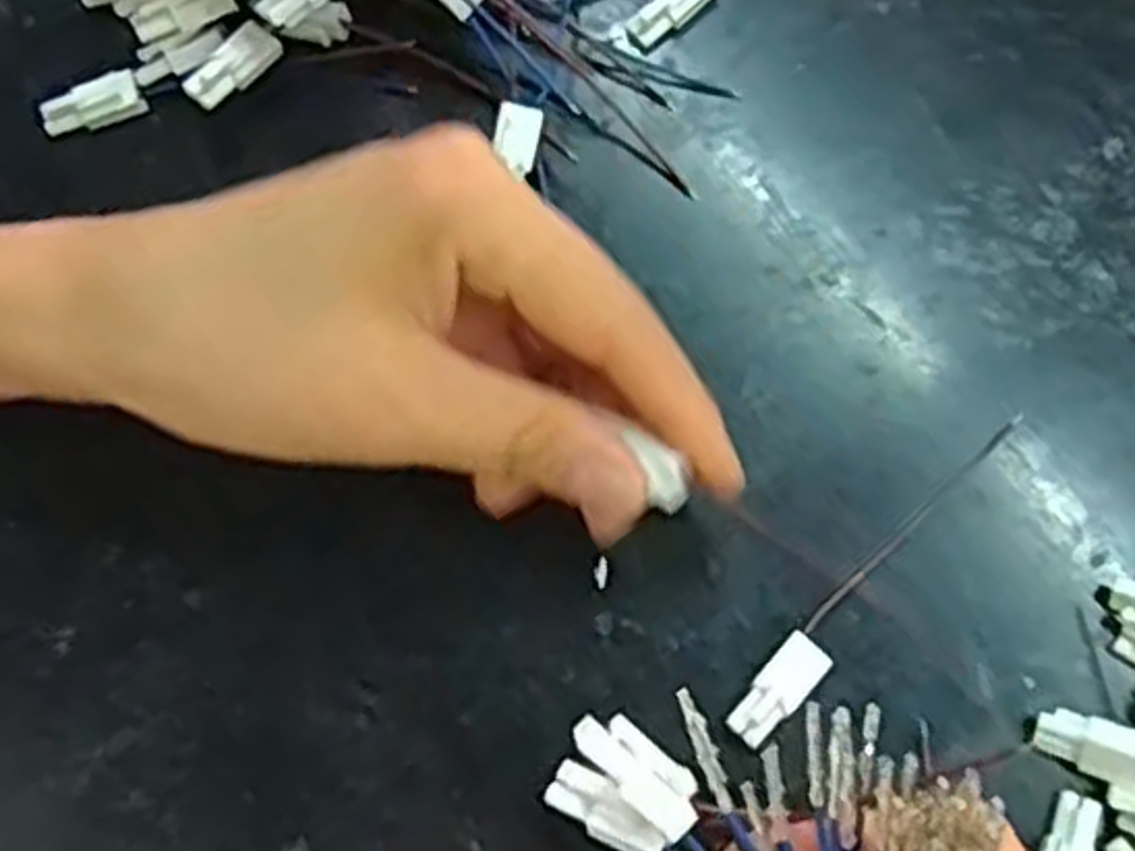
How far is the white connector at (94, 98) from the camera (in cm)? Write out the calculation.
Endpoints: (42, 122), (141, 89)
Real span ≈ 2.7 cm
Apparent span = √((141 - 42)² + (122 - 89)²) = 104 px
Focal length ≈ 1260 px
Depth = focal length × real span / apparent span = 1260 × 2.7 / 104 = 32.7 cm
